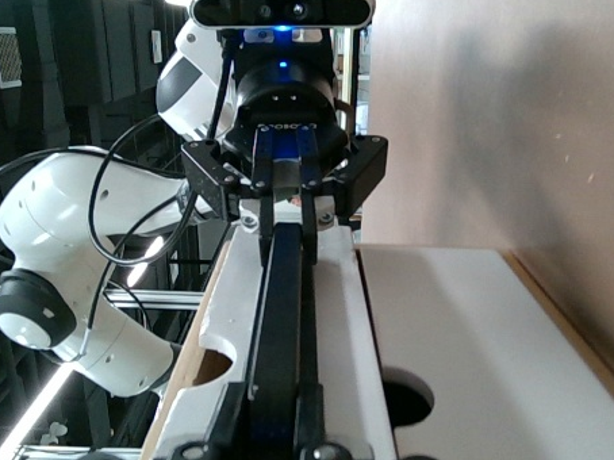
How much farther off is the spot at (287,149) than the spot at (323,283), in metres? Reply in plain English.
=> Close to 0.043 m.
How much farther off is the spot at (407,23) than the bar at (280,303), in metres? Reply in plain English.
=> Close to 0.600 m.
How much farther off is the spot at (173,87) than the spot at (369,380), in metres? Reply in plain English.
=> Close to 0.231 m.
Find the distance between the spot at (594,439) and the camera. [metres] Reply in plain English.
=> That's 0.185 m.
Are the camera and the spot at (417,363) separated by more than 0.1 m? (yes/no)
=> Yes.
